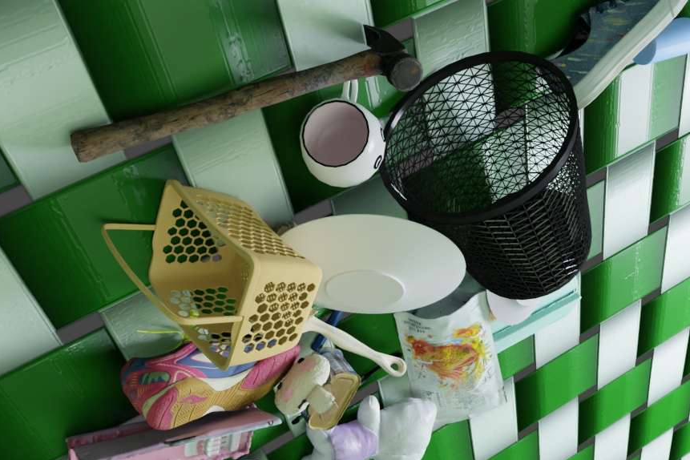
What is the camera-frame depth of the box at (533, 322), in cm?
114.5
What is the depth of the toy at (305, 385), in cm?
92.4
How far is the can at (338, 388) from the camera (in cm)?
99.9
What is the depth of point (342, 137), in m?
0.75
